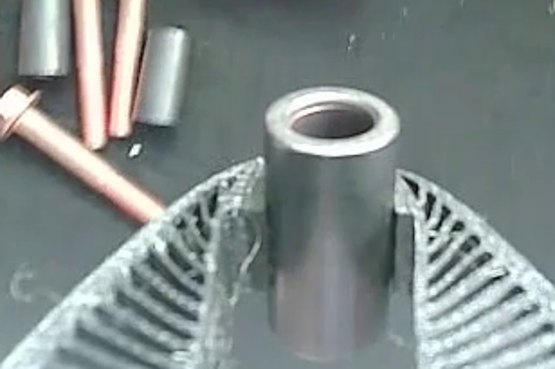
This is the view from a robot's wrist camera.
What's the depth of the dark sleeve @ (332, 247) in this frame? -> ~0.117 metres
Okay, and how long is the dark sleeve @ (332, 247)? -> ~0.042 metres
Looking at the picture, what's the actual width of the dark sleeve @ (332, 247)? -> ~0.019 metres
